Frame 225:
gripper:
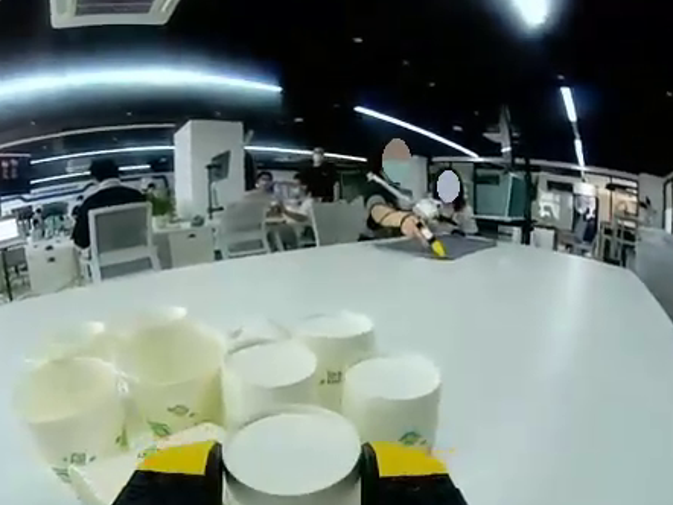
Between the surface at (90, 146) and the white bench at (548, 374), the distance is 6.37 m.
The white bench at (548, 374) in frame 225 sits 0.30 m from the camera.
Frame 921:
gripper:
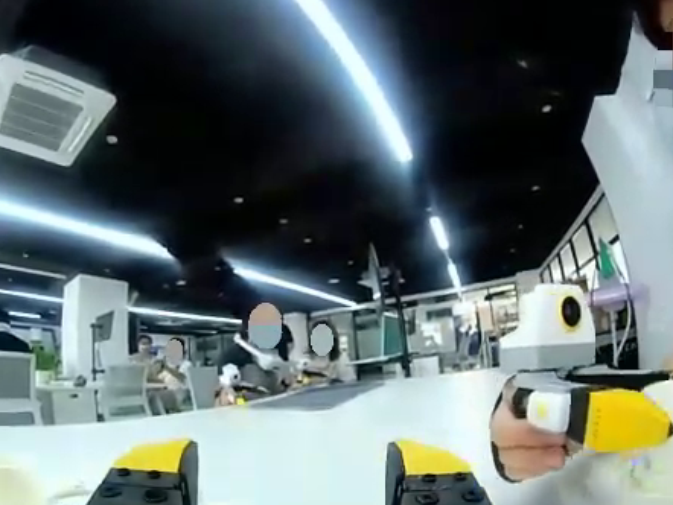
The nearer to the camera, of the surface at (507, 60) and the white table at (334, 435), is the white table at (334, 435).
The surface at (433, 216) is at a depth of 4.25 m.
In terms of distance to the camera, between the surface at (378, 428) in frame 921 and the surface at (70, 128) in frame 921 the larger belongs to the surface at (70, 128) in frame 921.
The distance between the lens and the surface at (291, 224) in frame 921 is 4.09 m.
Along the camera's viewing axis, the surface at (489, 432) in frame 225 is 0.22 m out.
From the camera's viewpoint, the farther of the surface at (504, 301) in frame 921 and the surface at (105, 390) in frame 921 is the surface at (504, 301) in frame 921.
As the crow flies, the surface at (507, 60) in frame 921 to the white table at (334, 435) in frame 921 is 2.71 m.
